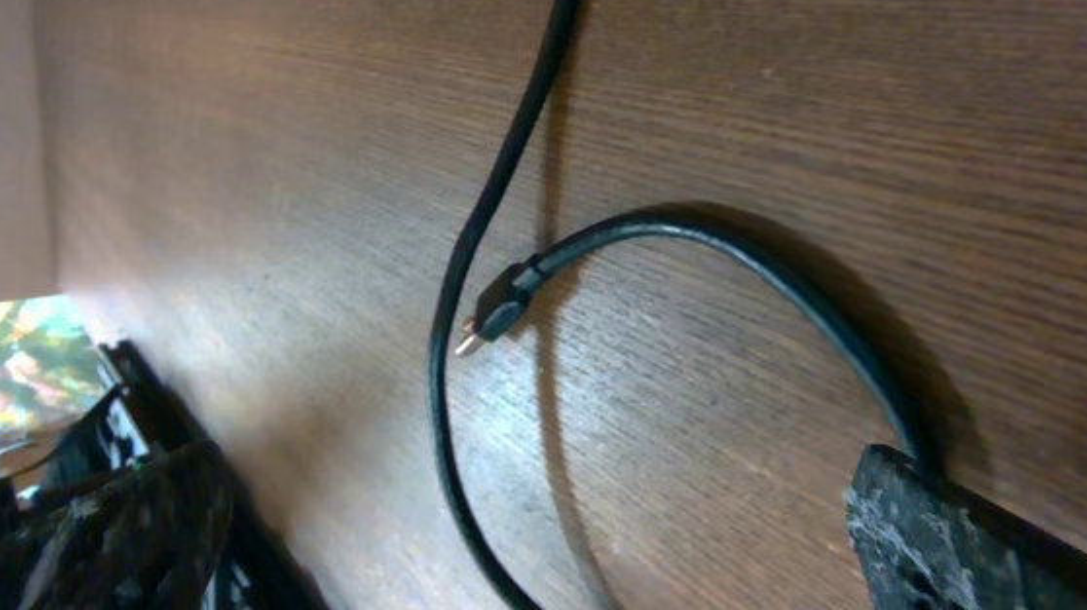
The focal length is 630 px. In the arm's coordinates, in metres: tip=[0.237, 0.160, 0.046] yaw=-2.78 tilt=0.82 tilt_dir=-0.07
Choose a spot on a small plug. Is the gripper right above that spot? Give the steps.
Small plug: at (503, 299)
Spot straight below the gripper: (732, 394)
Gap right in the image: about -0.062 m
Gap up in the image: about 0.014 m
Image right, in the arm's axes = (cos(yaw), sin(yaw)) = (cos(-2.78), sin(-2.78)) = (-0.935, -0.354)
Image up, in the arm's axes = (-sin(yaw), cos(yaw)) = (0.354, -0.935)
Move = gap right * image right + gap up * image up = -0.062 * (-0.935, -0.354) + 0.014 * (0.354, -0.935) = (0.063, 0.009) m
Goal = tip + move = (0.237, 0.160) + (0.063, 0.009) = (0.300, 0.169) m
Distance to move = sqrt(0.063^2 + 0.009^2) = 0.064 m
Lined up (within 0.02 m)? 0.064 >= 0.02, so no
